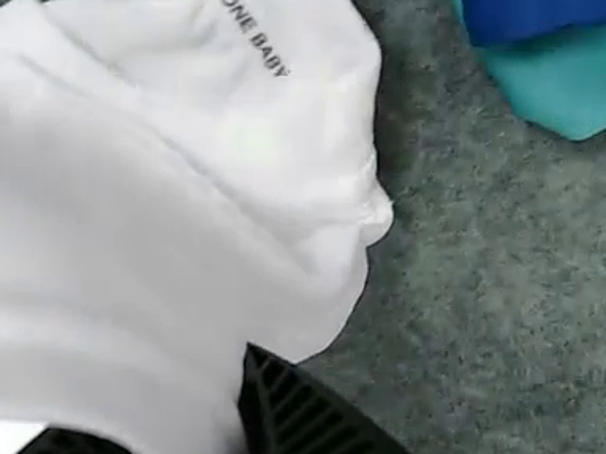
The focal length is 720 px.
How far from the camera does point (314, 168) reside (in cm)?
16.1

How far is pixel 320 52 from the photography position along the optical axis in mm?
158

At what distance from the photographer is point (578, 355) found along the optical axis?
0.673 ft

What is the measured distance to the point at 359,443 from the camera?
0.331 feet

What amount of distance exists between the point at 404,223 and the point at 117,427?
0.10m

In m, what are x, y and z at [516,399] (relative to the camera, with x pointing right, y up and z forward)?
(0.059, -0.048, 0.205)

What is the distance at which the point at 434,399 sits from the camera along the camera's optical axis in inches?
7.97

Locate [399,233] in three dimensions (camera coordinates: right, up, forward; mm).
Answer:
(25, -2, 192)

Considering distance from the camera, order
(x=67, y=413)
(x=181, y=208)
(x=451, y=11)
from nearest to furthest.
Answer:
(x=67, y=413) < (x=181, y=208) < (x=451, y=11)

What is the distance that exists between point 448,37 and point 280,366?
4.01 inches

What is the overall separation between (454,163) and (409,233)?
0.070 ft

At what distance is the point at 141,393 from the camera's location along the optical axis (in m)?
0.11

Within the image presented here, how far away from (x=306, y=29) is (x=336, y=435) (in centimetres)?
9.1

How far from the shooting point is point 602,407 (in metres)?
0.21

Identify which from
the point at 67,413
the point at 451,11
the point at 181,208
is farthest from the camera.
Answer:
the point at 451,11

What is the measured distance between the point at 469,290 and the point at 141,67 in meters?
0.10

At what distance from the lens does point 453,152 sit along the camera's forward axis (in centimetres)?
19.0

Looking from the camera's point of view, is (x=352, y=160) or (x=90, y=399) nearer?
(x=90, y=399)

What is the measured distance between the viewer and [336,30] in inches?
6.23

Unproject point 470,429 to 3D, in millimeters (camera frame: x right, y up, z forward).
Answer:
(47, -57, 205)

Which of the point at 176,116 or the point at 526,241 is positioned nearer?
the point at 176,116
